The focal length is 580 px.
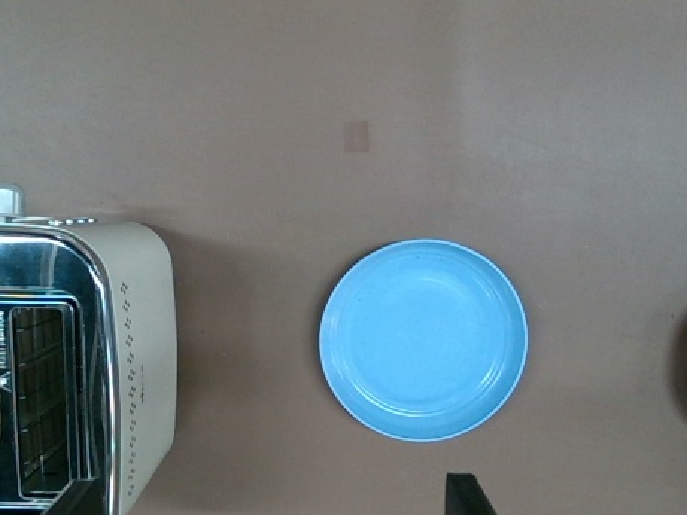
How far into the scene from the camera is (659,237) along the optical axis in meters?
0.57

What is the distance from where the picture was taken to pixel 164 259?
1.725ft

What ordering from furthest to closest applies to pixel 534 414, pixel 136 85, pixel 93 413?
pixel 534 414, pixel 136 85, pixel 93 413

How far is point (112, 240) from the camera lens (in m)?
0.43

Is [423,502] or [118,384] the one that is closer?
[118,384]

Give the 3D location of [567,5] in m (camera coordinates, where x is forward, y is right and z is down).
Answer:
(0.551, 0.207, -0.235)

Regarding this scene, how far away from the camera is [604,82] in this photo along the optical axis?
0.56m

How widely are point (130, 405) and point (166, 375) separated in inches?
3.70

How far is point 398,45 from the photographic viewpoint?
548mm

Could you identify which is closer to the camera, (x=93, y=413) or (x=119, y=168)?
(x=93, y=413)

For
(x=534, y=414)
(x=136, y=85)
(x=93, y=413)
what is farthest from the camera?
(x=534, y=414)

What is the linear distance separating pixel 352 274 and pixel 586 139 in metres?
0.26

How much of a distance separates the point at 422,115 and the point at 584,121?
155 mm

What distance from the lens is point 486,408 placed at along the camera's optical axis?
56.4 centimetres

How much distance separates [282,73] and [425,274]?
0.23 metres

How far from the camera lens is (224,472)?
58.3 centimetres

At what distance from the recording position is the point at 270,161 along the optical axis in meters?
0.56

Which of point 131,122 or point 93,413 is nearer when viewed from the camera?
point 93,413

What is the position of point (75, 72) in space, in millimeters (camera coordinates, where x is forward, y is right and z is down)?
(540, -256, -177)

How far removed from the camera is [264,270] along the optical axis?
0.56 meters

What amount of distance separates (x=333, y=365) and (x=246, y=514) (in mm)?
189

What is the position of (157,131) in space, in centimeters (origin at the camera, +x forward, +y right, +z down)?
(54.8, -17.9, -12.1)

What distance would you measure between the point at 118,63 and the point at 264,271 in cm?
24.2
